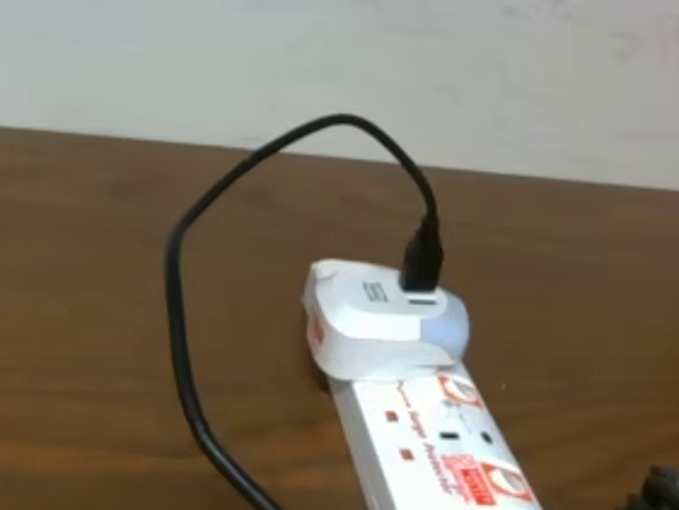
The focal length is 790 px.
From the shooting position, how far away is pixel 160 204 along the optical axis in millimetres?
505

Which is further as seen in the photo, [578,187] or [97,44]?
[578,187]

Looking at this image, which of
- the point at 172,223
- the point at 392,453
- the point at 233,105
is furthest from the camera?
the point at 233,105

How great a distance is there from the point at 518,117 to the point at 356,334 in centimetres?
37.2

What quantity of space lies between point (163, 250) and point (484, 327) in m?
0.19

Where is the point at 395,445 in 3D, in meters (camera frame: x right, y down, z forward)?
(0.021, 0.076, 0.319)

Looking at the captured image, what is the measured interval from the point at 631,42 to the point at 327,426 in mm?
437

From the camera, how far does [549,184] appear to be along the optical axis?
670 millimetres

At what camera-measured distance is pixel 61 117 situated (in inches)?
22.70

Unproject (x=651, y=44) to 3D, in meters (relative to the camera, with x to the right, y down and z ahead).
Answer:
(0.234, -0.161, 0.645)

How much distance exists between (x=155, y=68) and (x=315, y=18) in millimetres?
123

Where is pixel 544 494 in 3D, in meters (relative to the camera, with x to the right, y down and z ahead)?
(0.086, 0.103, 0.352)

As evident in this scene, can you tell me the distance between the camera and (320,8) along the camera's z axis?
0.58 m

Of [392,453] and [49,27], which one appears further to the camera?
[49,27]

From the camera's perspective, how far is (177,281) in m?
0.42

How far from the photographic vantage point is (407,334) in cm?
34.5

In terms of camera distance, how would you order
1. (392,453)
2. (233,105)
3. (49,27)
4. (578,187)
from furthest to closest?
(578,187)
(233,105)
(49,27)
(392,453)

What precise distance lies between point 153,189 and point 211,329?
161 mm

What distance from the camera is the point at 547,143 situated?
2.204 feet

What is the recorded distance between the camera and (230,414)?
345 millimetres

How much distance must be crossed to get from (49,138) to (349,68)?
0.760 feet

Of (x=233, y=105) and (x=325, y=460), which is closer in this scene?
(x=325, y=460)

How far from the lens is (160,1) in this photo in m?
0.55
